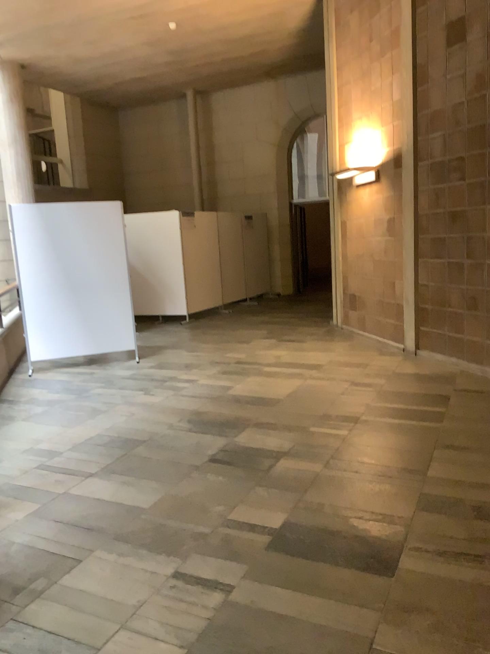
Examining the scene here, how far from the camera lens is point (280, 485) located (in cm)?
317

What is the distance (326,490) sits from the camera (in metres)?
3.08

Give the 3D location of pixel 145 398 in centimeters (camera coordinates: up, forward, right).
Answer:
(-67, 495, -92)

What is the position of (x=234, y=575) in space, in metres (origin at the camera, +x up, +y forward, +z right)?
(-1.09, 2.36, -0.05)

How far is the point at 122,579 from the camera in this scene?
7.77 ft

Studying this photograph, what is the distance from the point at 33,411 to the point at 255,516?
270 centimetres

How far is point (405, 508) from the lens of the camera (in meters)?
2.83

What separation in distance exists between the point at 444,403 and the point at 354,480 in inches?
60.8

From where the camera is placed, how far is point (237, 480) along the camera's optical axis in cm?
327

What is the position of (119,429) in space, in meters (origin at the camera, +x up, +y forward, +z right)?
(-0.81, 4.23, -0.98)

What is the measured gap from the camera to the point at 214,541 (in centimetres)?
263

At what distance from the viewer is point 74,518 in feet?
9.58

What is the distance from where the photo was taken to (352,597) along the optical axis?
218 cm

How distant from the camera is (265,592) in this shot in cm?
224

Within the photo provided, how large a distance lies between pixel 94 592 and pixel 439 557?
1.51 metres

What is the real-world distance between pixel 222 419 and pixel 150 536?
67.5 inches

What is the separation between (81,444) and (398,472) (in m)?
2.23
